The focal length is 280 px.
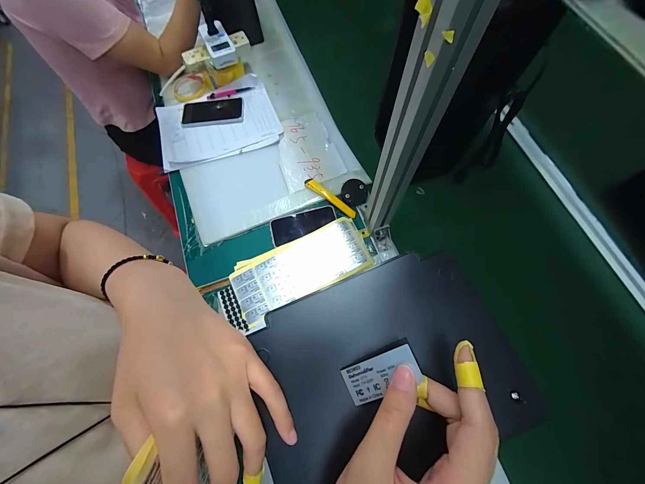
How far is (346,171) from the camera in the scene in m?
0.653

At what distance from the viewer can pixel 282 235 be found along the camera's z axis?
0.613 metres

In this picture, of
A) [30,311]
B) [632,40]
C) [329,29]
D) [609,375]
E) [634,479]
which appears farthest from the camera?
[329,29]

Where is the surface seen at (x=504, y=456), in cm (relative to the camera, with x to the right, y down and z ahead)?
(35.0, 41.0, 53.5)

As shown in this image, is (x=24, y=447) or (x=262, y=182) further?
(x=262, y=182)

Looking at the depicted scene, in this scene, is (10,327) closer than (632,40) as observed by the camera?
Yes

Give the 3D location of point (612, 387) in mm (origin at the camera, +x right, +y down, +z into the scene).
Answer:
(543, 272, 524)

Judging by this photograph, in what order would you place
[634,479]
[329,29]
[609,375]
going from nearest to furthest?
[634,479], [609,375], [329,29]

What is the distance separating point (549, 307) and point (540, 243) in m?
0.143

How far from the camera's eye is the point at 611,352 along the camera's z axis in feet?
1.771

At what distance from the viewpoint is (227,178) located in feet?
2.219

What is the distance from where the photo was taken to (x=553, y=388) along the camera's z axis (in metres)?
0.563

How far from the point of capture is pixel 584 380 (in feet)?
1.795

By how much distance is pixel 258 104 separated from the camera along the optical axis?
75.6 cm

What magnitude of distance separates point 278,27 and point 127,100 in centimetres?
51.8

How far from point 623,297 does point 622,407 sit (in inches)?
7.94

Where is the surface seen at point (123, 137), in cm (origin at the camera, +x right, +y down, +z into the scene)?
(-66.3, -34.8, 93.1)

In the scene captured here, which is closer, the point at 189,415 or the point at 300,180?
the point at 189,415

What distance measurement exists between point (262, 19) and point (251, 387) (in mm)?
1083

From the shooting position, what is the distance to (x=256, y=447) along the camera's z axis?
0.578 ft

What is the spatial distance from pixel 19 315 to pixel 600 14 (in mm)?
1435

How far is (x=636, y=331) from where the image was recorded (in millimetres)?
530

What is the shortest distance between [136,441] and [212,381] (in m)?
0.049
